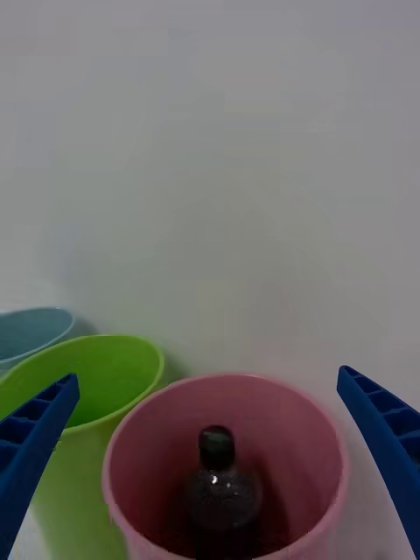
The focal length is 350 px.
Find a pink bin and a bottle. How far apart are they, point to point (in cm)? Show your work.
Pink bin: pixel (301, 464), depth ≈ 28.4 cm
Bottle: pixel (222, 508), depth ≈ 25.9 cm
Gap across the image ≈ 7.0 cm
Depth gap = 28.4 − 25.9 = 2.5 cm
Total distance = √(gap across the image² + depth gap²) = √(7.0² + 2.5²) = 7.4 cm
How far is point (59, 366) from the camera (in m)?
0.402
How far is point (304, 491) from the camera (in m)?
0.282
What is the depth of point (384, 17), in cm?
20.3
